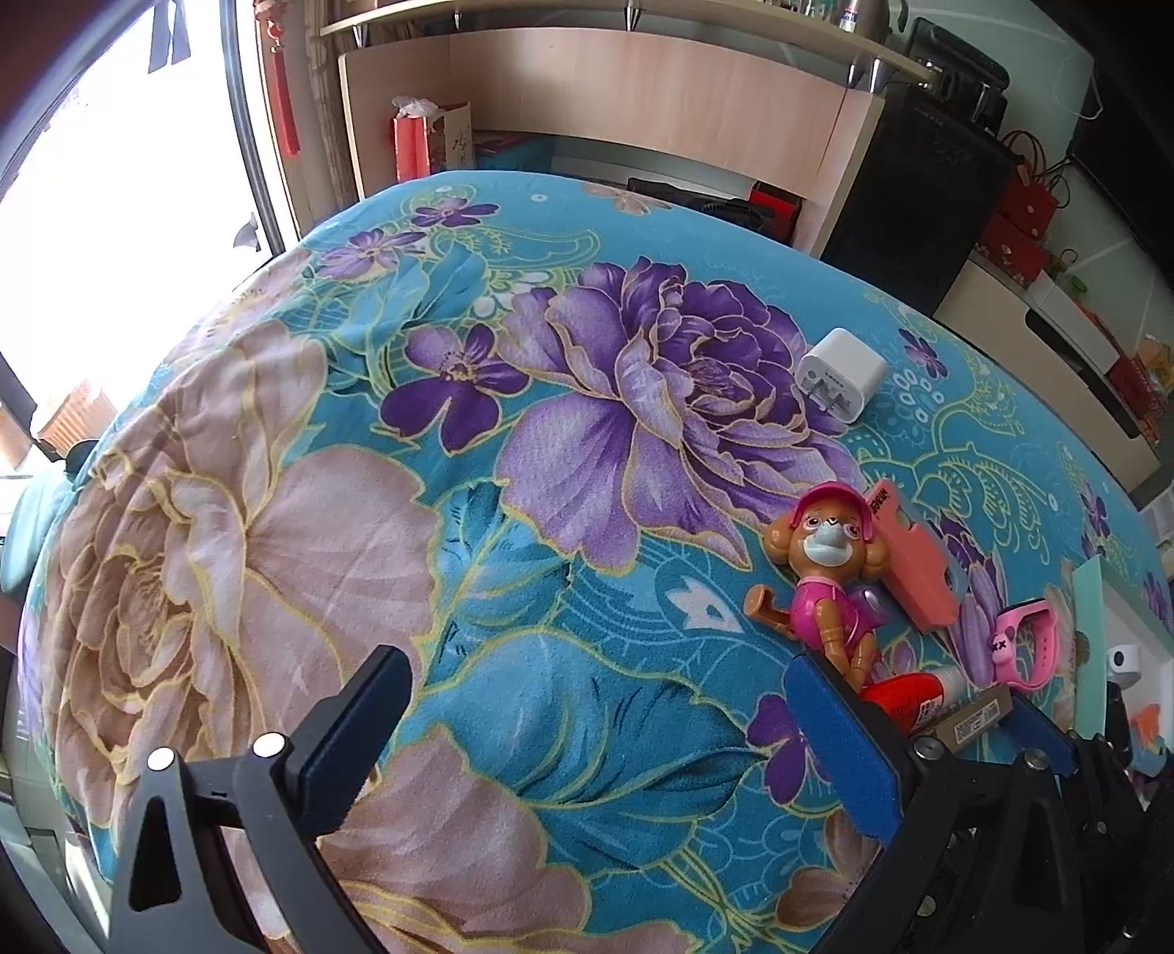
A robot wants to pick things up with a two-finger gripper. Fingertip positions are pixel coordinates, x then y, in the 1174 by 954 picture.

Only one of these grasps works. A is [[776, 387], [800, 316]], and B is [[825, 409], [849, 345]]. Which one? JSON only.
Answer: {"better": "B", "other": "slips"}

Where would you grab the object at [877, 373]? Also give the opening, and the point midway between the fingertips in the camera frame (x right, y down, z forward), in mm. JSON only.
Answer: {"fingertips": [[798, 337], [886, 416]], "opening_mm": 68, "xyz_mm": [138, -79, 215]}

